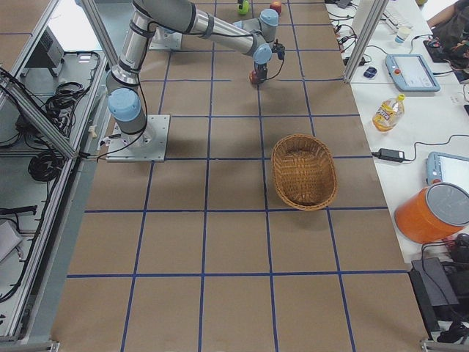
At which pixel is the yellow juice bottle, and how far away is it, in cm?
(387, 116), 127.3 cm
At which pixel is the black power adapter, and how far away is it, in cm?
(398, 156), 125.1 cm
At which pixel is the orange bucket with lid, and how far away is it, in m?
(434, 213), 0.917 m
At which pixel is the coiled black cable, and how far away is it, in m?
(46, 166), 1.989 m
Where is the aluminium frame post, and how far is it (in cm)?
(376, 14), 110.1 cm
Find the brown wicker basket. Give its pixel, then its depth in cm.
(305, 171), 111.9 cm
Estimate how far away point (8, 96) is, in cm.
139.3
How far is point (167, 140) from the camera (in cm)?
122.2
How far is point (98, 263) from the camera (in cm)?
96.2
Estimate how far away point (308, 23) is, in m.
1.656
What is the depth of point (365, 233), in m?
1.011
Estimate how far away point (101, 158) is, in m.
1.189
